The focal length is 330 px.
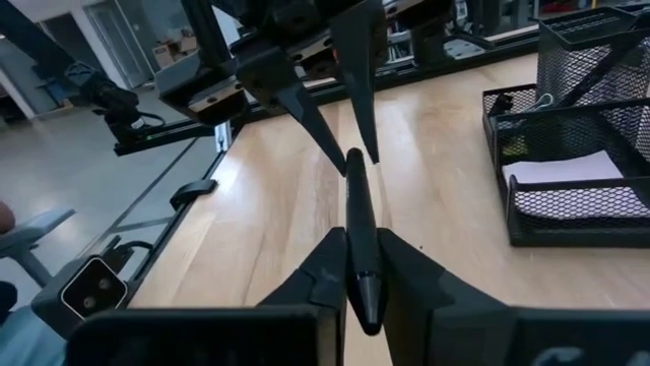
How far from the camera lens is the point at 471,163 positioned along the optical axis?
0.321 metres

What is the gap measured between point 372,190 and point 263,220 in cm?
11.3

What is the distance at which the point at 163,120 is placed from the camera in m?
0.686

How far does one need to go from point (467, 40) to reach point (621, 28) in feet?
1.123

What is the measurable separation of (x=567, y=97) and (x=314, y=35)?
0.714 ft

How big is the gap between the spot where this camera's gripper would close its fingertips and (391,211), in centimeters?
18.9

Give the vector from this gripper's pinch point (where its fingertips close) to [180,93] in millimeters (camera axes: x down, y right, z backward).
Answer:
(-74, -100, -91)

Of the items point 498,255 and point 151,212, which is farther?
point 151,212

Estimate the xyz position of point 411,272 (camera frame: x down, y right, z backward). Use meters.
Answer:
(0.020, 0.019, -0.072)

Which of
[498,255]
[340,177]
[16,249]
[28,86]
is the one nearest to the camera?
[498,255]

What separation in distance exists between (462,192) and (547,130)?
0.084 meters

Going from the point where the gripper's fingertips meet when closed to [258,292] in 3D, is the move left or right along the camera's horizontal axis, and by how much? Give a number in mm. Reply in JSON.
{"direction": "left", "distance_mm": 63}

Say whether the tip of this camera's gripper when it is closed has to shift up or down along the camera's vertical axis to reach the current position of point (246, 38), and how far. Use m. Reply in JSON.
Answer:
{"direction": "up", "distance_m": 0.100}

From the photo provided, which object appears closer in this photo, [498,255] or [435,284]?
[435,284]

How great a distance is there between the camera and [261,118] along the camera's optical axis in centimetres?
62.1

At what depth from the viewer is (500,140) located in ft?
0.938

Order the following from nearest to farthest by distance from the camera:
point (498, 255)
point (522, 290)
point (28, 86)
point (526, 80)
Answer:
point (522, 290) → point (498, 255) → point (526, 80) → point (28, 86)

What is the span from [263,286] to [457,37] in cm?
56.6

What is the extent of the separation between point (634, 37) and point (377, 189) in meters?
0.218

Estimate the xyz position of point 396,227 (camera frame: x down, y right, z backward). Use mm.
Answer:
(36, 58, -273)

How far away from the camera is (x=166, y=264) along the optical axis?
0.313 metres

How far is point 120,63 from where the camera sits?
4.837 meters

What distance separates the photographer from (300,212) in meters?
0.327

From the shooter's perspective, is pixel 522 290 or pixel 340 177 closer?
pixel 522 290

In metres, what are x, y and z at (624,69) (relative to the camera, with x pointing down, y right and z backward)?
(-0.083, 0.217, -0.237)

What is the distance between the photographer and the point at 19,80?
434.3cm

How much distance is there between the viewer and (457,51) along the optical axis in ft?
1.884
